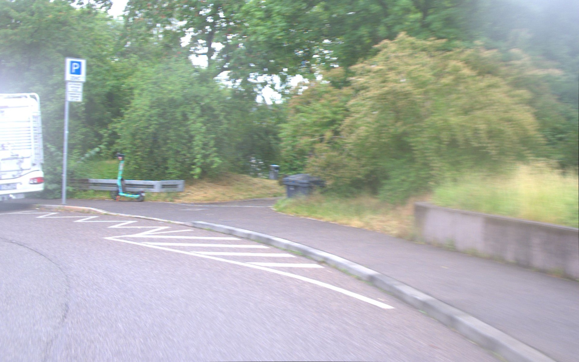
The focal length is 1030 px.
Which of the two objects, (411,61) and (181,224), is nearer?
(411,61)

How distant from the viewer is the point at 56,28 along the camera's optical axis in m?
31.3

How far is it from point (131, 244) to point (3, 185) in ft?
30.6

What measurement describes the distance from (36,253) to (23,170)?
986 centimetres

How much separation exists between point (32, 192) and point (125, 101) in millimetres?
6456

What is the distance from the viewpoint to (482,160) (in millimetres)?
18465

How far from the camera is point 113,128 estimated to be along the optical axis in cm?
3362

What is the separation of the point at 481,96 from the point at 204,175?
12296mm

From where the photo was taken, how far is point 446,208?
15267 millimetres

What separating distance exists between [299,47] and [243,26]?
544 cm

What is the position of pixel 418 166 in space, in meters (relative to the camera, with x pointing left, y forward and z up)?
(-2.36, 18.66, 0.19)

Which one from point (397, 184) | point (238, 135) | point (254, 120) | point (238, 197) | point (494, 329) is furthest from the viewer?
point (254, 120)

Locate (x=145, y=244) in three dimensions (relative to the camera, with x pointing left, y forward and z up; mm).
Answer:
(2403, 17484, -1132)

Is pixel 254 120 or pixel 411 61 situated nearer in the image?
pixel 411 61

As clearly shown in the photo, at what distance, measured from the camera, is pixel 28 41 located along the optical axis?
3097 centimetres

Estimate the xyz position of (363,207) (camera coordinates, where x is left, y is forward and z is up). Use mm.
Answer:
(-1423, 19400, -574)

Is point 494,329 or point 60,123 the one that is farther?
point 60,123

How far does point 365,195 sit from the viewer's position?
21446mm

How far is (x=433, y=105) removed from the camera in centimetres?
1884

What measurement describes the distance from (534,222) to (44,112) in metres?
17.0

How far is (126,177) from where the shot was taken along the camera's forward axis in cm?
2691

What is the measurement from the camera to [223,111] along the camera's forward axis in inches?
1125

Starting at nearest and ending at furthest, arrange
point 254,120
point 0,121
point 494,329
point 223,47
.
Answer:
point 494,329 → point 0,121 → point 223,47 → point 254,120
